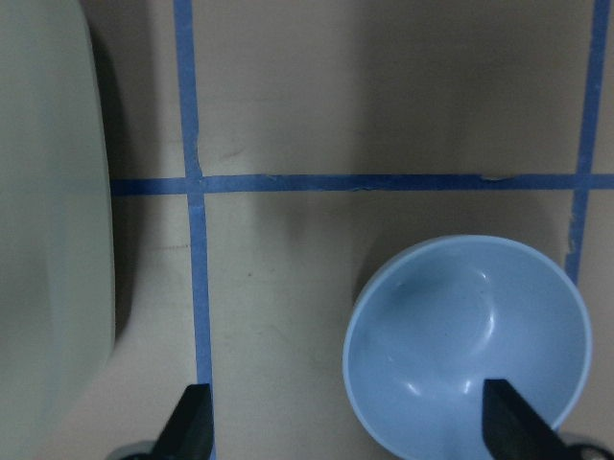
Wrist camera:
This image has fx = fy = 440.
Ranking the surface at (196, 396) and the surface at (548, 95) by distance from the camera, which comes out farther?

The farther one is the surface at (548, 95).

Is the surface at (273, 207) at less than 20 centimetres from the camera? Answer yes or no.

No.

Does the surface at (248, 138) fall at a range of less than 60 centimetres from the camera? Answer yes or no.

Yes.

For this image, determine the depth of the surface at (588, 172).

About 23.9 centimetres from the camera.

Estimate how far from the lens the surface at (242, 183) is.

About 23.6 centimetres from the camera.

